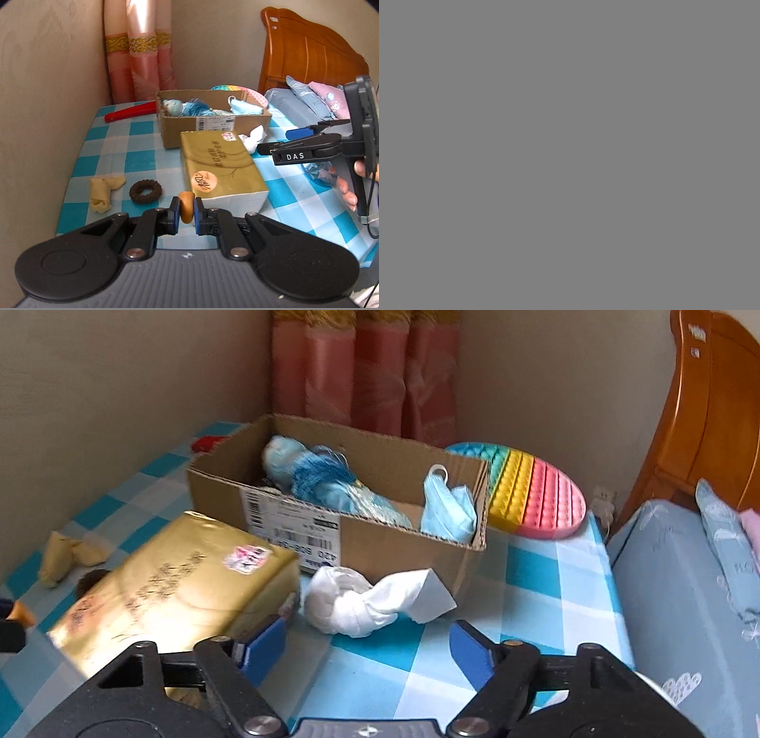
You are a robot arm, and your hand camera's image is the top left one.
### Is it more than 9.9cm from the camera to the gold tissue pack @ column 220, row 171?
yes

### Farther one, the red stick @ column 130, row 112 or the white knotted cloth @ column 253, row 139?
the red stick

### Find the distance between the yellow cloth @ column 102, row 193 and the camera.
22.2cm

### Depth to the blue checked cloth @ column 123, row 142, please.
35.2cm

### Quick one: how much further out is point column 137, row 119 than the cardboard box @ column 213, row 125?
11.0cm

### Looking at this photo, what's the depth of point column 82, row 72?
32.9cm

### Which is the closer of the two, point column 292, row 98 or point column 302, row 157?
point column 302, row 157

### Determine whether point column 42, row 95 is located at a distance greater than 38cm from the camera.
no

